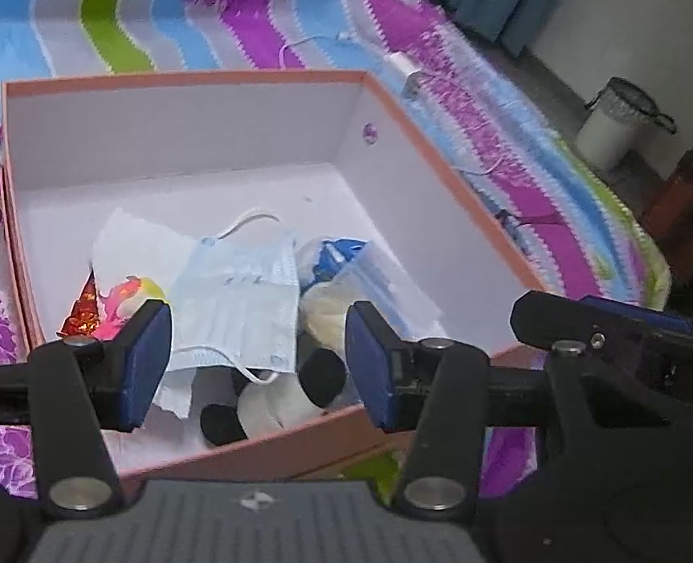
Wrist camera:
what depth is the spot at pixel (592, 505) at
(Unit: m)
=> 0.063
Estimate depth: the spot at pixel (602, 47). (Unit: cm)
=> 214.9
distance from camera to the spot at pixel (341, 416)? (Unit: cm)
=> 31.3
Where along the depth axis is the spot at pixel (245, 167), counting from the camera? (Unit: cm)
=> 57.9
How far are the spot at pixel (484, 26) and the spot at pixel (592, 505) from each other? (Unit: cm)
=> 253.3
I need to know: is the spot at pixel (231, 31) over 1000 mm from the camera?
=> no
